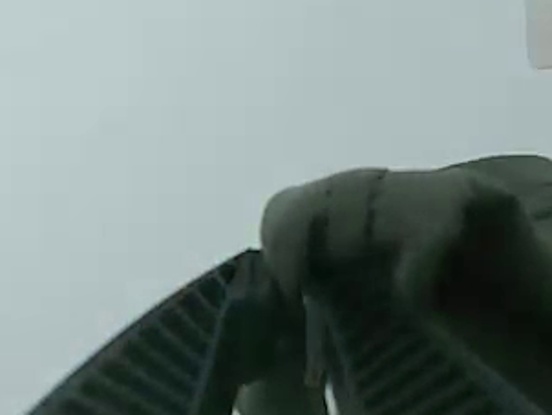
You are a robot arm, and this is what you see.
**Measure how far the surface at [403, 108] and the surface at [311, 130] are from each other. Answer in a sentence.**
From the surface at [403, 108] to the surface at [311, 130] it is 72 millimeters.

**I'm checking: the surface at [311, 130] further than 1000 millimeters from the camera?**
no

**Which one is less deep in the scene, the surface at [406, 362] or the surface at [390, 30]? Answer in a sentence.**
For the surface at [406, 362] versus the surface at [390, 30], closer to the camera is the surface at [406, 362].

